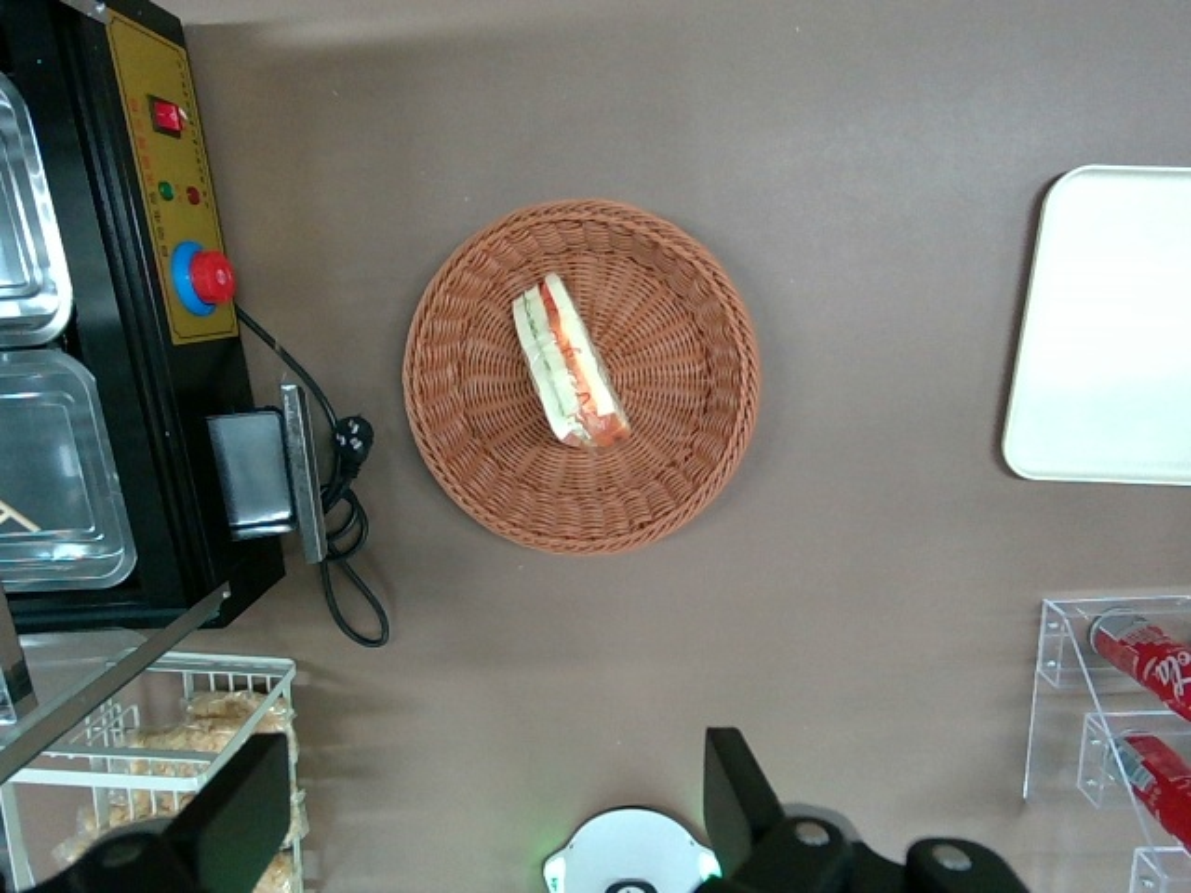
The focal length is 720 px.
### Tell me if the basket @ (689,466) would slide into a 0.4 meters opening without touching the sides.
Yes.

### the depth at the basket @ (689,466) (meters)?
0.630 meters.

